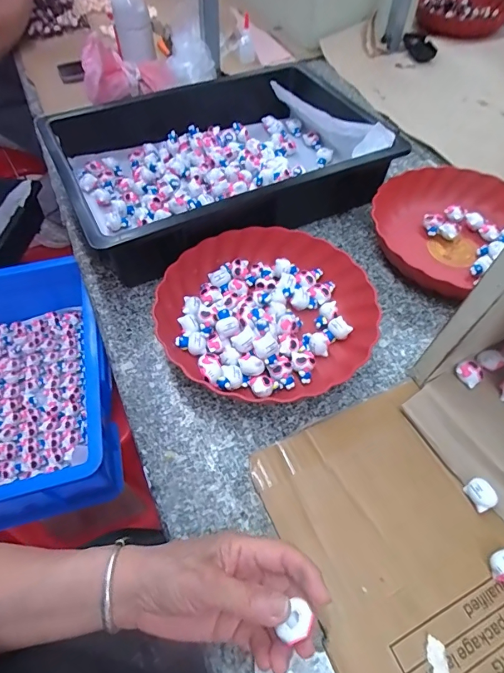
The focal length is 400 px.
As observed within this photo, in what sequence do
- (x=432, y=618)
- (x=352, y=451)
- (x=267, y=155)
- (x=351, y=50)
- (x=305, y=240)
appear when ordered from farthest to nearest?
(x=351, y=50), (x=267, y=155), (x=305, y=240), (x=352, y=451), (x=432, y=618)

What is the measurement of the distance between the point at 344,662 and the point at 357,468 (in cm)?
14.7

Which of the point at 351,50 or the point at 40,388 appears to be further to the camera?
the point at 351,50

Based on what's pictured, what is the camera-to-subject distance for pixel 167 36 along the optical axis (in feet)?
2.578

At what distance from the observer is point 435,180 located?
60.3 cm

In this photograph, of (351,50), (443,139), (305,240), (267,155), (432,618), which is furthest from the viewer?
(351,50)

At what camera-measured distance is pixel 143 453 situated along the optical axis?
0.403 metres

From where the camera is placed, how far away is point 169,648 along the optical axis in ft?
1.313

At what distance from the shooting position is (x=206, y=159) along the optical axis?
626mm

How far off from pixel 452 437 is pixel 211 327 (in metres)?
0.275

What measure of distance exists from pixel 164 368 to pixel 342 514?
0.241 m

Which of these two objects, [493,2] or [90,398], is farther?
[493,2]

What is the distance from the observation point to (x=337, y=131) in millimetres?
613

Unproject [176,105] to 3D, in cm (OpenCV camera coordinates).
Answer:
(-12.4, -37.7, 66.4)

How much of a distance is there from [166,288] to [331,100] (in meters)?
0.503

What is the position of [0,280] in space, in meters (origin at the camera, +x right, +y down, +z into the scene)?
(-0.438, -0.097, 0.711)

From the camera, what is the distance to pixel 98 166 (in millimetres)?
659

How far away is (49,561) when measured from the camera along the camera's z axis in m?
0.296

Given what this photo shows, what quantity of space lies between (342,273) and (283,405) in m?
0.183

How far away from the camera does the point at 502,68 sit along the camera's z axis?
863mm

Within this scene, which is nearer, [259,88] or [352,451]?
[352,451]

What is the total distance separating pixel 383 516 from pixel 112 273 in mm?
436

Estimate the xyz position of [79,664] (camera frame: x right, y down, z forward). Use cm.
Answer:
(-13.5, 25.8, 32.0)
